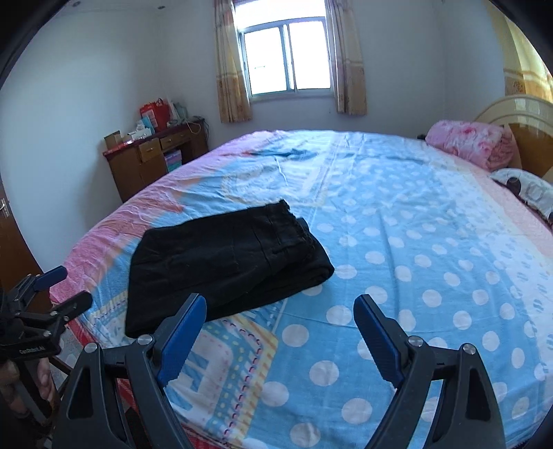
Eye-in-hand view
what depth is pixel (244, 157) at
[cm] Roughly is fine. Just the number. 84
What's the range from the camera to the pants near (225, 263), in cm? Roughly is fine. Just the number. 28
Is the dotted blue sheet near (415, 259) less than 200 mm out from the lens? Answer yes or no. no
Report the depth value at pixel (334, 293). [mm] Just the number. 269
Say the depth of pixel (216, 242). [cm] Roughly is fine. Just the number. 32
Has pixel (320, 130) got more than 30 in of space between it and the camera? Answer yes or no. yes
